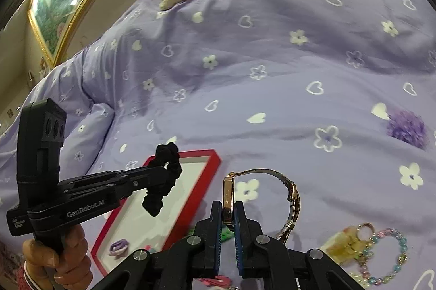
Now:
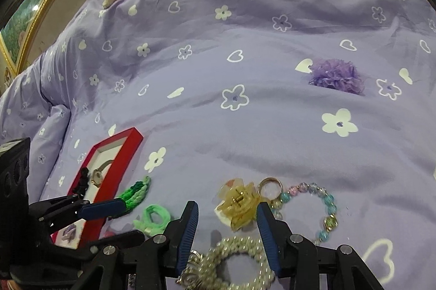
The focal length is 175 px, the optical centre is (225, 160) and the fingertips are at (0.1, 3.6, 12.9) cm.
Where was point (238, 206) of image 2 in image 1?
[351, 250]
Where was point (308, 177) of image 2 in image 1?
[392, 223]
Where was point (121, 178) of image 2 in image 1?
[200, 203]
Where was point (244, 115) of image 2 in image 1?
[337, 159]
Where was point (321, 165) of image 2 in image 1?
[401, 214]
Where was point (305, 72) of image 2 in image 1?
[380, 118]
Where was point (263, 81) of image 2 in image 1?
[349, 123]
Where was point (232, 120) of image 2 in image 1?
[328, 162]
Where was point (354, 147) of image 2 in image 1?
[421, 199]
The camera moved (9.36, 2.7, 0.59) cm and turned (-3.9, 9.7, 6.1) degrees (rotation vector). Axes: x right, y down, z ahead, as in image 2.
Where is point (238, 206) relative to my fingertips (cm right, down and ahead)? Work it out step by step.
In image 1: (351, 250)
Lens distortion: too large to triangulate
Estimated depth ≈ 13.9 cm
Right of the camera ≈ 1.1 cm
Down from the camera ≈ 3.8 cm
Offset = (right, down, depth) - fingertips = (1.1, 3.8, 13.9) - (0.1, 3.6, 12.9) = (1.0, 0.2, 1.0) cm
Is that point where the fingertips would close? maybe
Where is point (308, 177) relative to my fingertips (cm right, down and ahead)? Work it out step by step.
In image 1: (392, 223)
Lens distortion: too large to triangulate
Estimated depth ≈ 14.6 cm
Right of the camera ≈ 7.5 cm
Down from the camera ≈ 1.5 cm
Offset = (right, down, depth) - fingertips = (7.5, 1.5, 14.6) - (0.1, 3.6, 12.9) = (7.4, -2.1, 1.7) cm
Is that point where the fingertips would close? no
